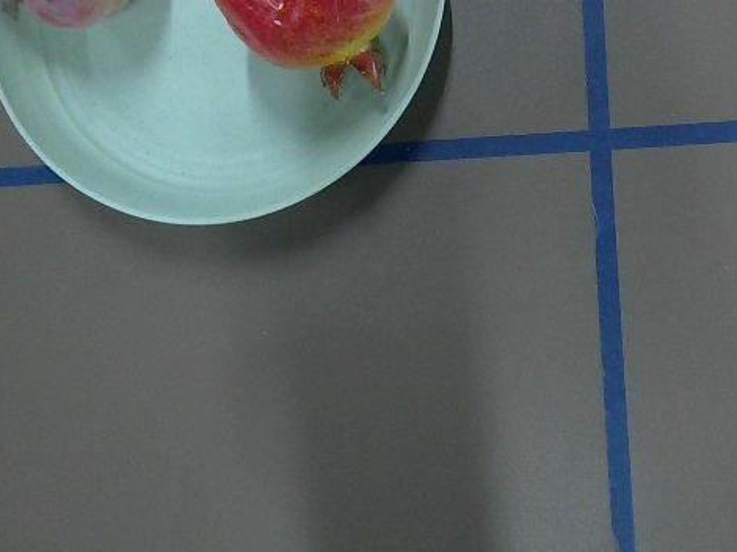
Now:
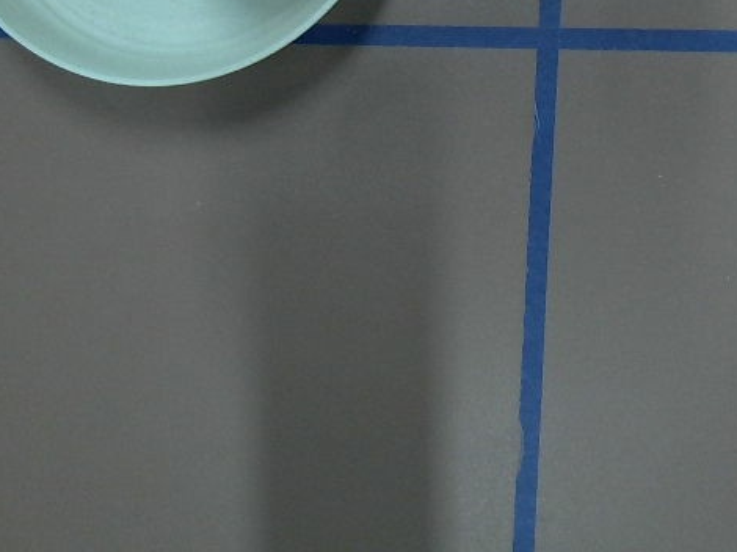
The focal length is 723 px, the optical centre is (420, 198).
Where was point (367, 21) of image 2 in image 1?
[419, 137]
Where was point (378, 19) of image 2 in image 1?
[430, 135]
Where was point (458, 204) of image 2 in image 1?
[527, 312]
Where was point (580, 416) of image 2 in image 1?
[675, 521]
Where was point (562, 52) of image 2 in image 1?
[615, 153]
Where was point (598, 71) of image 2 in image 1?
[653, 168]
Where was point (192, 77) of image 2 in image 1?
[254, 211]
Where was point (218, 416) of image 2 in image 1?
[299, 551]
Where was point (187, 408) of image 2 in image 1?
[266, 546]
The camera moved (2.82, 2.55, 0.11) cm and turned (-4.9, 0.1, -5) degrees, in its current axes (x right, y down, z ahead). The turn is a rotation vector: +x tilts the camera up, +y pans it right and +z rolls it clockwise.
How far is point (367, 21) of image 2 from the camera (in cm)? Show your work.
In image 1: (419, 137)
Lens distortion: small
Without the rotation = (419, 137) rotated by (4.9, -0.1, 5) degrees = (426, 74)
Parallax in x = 426 - 367 = 59 px
Pixels from centre = 426 - 420 = 6 px
Depth = (focal length * move right - pixels from centre * move ahead) / parallax = (723 * 2.82 - 6 * 0.11) / 59 = (2038.86 - 0.66) / 59 = 2038.2 / 59 = 34.5 cm
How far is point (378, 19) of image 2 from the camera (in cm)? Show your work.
In image 1: (430, 135)
Lens distortion: small
Without the rotation = (430, 135) rotated by (4.9, -0.1, 5) degrees = (437, 73)
Parallax in x = 437 - 378 = 59 px
Pixels from centre = 437 - 420 = 17 px
Depth = (focal length * move right - pixels from centre * move ahead) / parallax = (723 * 2.82 - 17 * 0.11) / 59 = (2038.86 - 1.87) / 59 = 2036.99 / 59 = 34.5 cm
